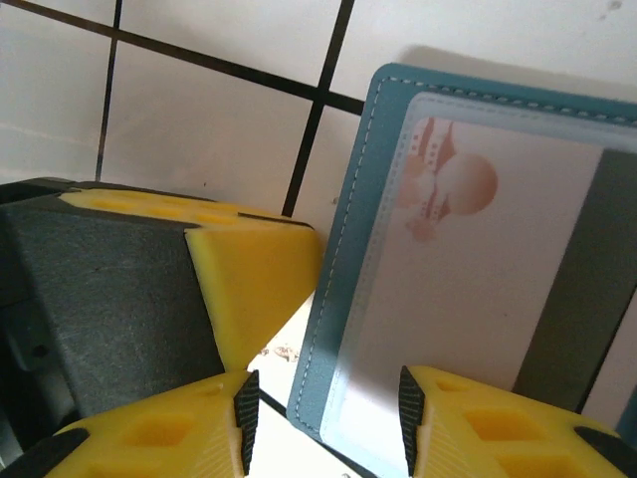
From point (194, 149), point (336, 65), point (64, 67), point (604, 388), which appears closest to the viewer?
point (604, 388)

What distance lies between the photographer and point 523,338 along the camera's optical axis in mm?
83

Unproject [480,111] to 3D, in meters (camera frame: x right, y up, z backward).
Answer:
(0.032, 0.026, -0.078)

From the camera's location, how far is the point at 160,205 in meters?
0.103

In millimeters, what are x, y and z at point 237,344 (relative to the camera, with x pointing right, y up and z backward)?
(-18, -22, -87)

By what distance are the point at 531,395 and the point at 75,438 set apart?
8.7 cm

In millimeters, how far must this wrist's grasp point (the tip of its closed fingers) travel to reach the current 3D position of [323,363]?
17

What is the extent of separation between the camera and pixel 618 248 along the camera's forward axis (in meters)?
0.074

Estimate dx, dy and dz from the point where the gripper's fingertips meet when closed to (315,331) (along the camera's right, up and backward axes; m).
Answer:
(-0.003, 0.010, -0.017)

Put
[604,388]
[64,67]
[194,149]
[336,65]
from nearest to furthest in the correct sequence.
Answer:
1. [604,388]
2. [336,65]
3. [194,149]
4. [64,67]

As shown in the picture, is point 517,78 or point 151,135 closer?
point 517,78

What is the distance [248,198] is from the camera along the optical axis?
130mm

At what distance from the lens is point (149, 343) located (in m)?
0.083

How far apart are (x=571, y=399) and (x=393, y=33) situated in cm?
9.3

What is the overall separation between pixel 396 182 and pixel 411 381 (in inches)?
1.70

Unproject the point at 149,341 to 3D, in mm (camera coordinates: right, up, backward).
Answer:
(-36, -21, -83)

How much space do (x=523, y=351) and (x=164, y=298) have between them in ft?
0.251

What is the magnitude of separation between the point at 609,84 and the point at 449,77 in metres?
0.031

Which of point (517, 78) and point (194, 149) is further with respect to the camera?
point (194, 149)

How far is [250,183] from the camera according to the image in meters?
0.128

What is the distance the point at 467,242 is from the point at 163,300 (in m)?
0.064

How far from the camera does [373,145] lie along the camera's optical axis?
89 millimetres

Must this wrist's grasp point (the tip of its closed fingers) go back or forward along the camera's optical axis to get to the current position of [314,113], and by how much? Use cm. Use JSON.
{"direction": "forward", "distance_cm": 2.0}

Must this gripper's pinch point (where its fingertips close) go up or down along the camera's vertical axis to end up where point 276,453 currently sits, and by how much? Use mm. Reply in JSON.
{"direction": "down", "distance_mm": 40}

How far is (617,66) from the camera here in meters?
0.077

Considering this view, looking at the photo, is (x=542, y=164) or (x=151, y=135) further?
(x=151, y=135)

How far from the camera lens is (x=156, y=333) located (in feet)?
0.273
